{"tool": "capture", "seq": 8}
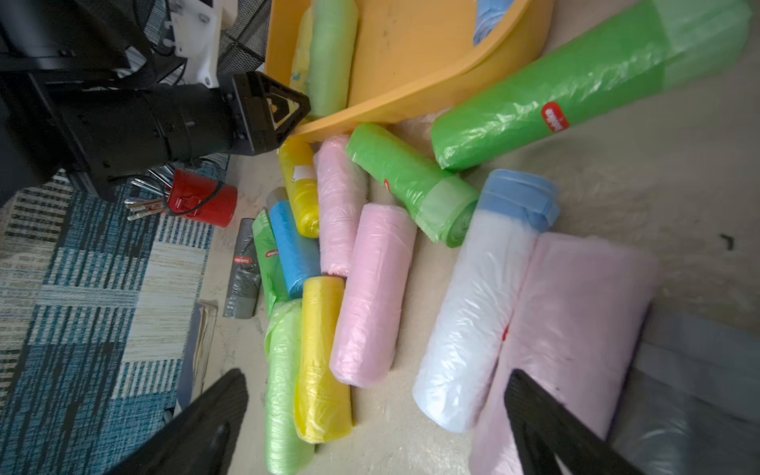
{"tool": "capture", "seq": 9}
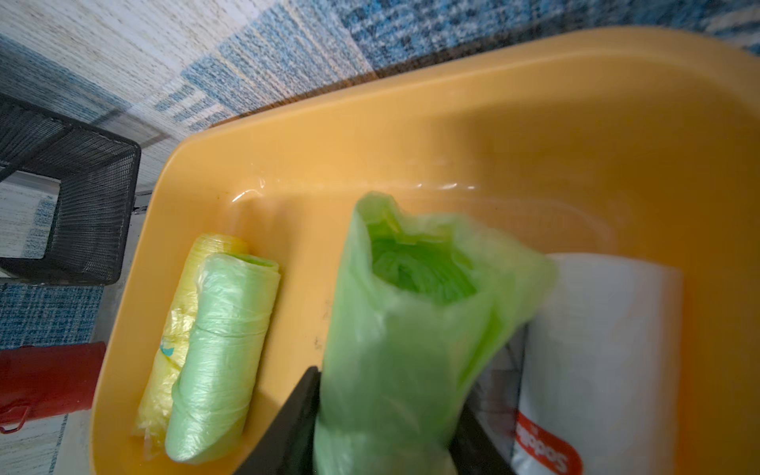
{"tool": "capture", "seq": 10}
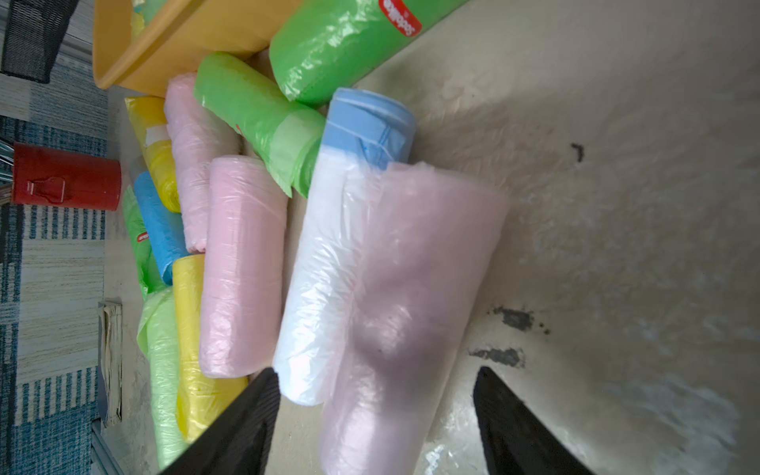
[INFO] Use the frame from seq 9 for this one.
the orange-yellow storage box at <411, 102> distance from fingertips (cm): 11
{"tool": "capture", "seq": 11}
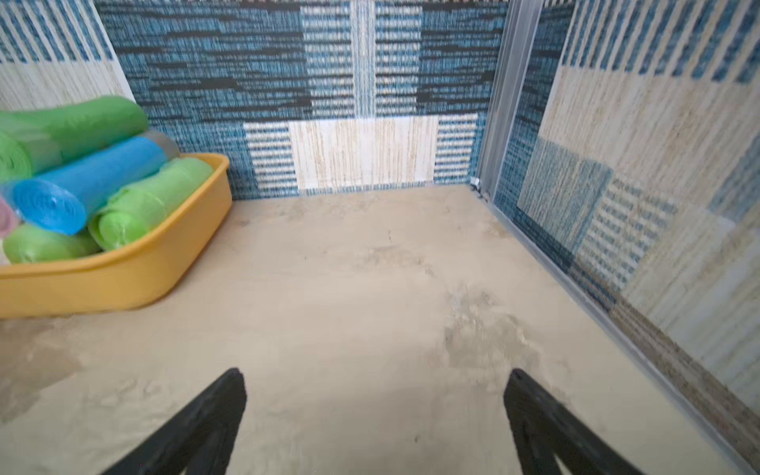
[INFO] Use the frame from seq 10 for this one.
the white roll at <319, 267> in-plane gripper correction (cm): left 3, up 2
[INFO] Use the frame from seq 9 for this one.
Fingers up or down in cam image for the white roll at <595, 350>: up
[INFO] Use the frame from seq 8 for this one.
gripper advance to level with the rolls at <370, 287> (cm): 11
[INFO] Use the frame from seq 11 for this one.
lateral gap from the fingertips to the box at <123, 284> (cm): left 22
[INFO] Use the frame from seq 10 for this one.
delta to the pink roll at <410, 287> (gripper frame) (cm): right 1, up 3, forward 2
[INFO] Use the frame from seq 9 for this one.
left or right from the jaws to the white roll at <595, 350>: right
